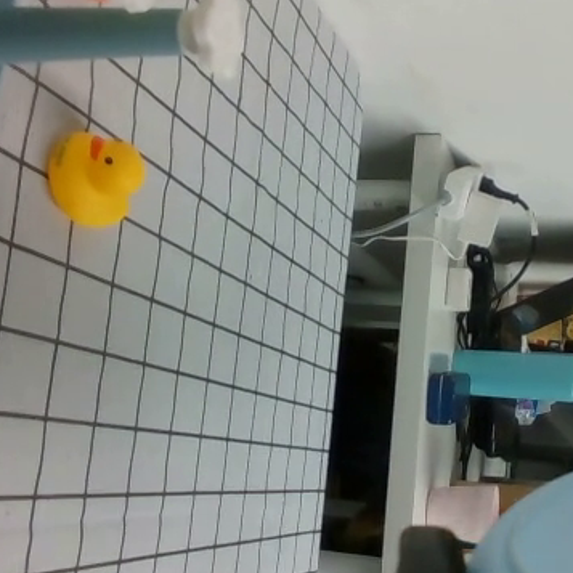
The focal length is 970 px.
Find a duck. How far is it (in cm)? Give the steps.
Position in the image: (97, 174)
Opposite edges: (83, 223), (104, 139)
Size in pixels = √((104 - 83)² + (223 - 139)²) = 87 px
Physical size ≈ 4.3 cm
Depth = focal length × physical size / size in pixels = 970 × 4.3 / 87 = 47.9 cm
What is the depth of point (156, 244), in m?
0.576
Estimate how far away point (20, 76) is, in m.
0.446
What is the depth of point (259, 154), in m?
0.737
